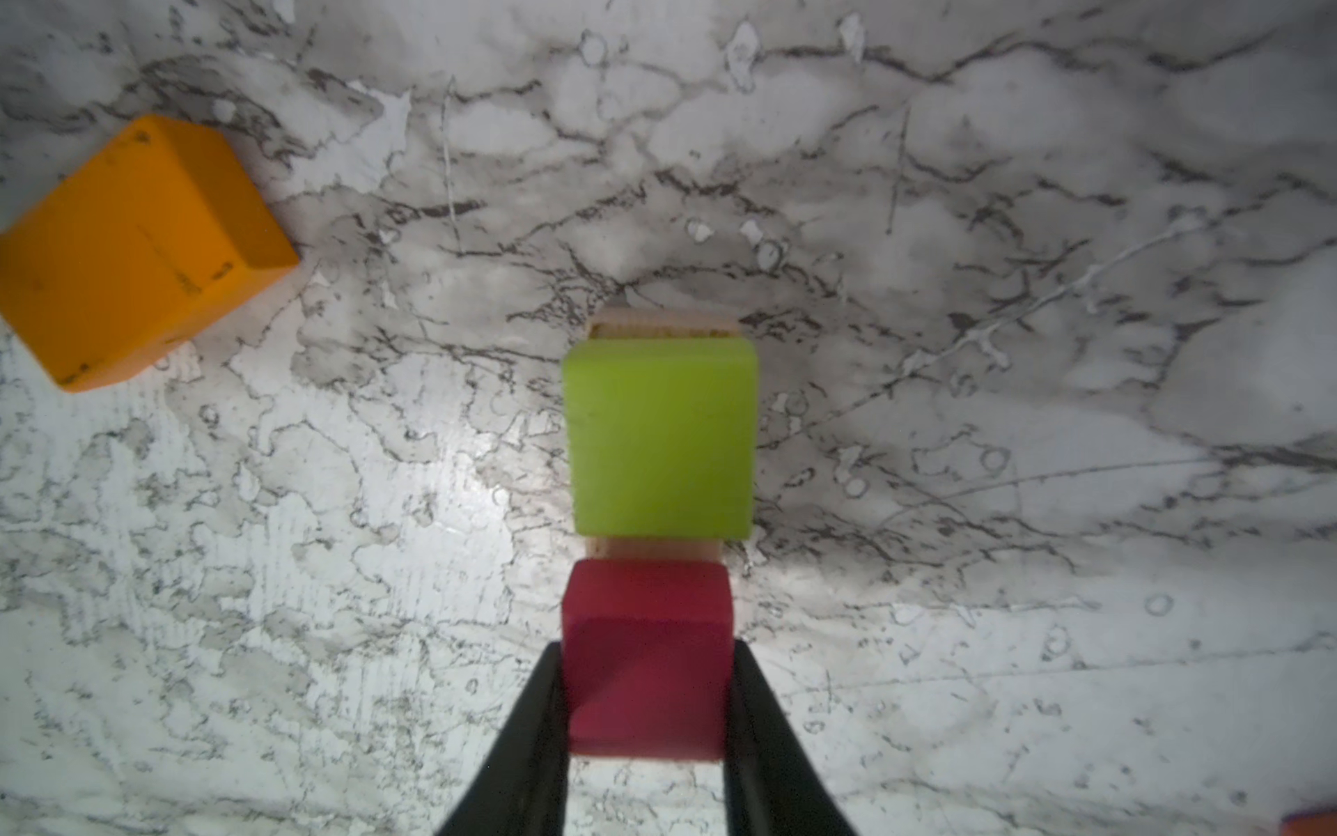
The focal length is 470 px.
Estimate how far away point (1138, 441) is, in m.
0.096
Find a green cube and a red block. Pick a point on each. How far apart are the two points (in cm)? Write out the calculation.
Green cube: at (661, 398), depth ≈ 7.2 cm
Red block: at (647, 614), depth ≈ 7.9 cm
Gap in the image plane ≈ 3.4 cm
Depth gap = 7.9 - 7.2 = 0.7 cm
Straight-line distance = sqrt(gap in the image plane^2 + depth gap^2) = sqrt(3.4^2 + 0.7^2) = 3.5 cm
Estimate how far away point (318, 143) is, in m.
0.095
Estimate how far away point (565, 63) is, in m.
0.086
